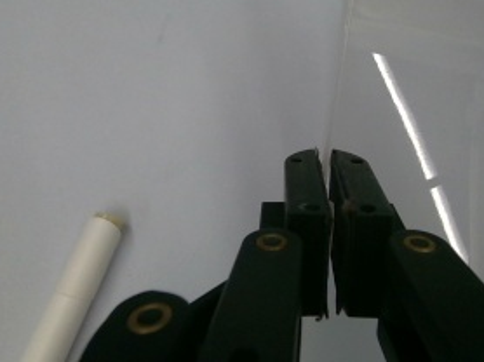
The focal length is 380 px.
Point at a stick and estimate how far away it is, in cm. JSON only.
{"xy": [77, 284], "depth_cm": 13.2}
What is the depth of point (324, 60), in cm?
18.2
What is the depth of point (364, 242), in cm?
7.0
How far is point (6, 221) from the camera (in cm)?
13.7
